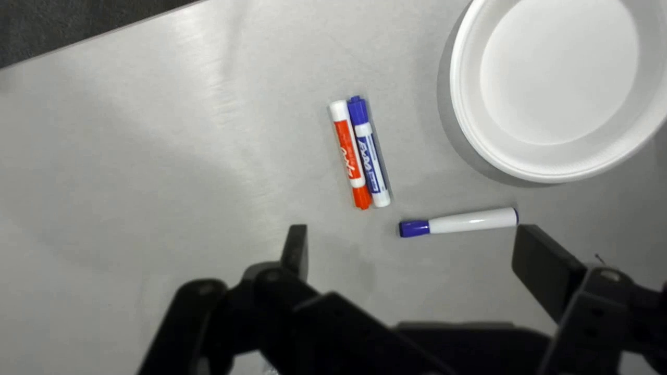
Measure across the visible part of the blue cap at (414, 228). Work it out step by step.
Physical span ≈ 3.2 cm
Endpoints: (399, 230), (428, 227)
Apparent span = √((428 − 399)² + (230 − 227)²) = 29 px
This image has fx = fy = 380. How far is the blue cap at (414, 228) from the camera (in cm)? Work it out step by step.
Distance = focal length × physical span ÷ apparent span = 380 × 3.2 ÷ 29 = 41.9 cm
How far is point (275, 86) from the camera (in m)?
0.390
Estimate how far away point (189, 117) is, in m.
0.402
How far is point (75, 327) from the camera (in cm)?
49.5
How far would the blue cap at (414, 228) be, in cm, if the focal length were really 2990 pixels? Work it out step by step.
Distance = focal length × physical span ÷ apparent span = 2990 × 3.2 ÷ 29 = 329.9 cm
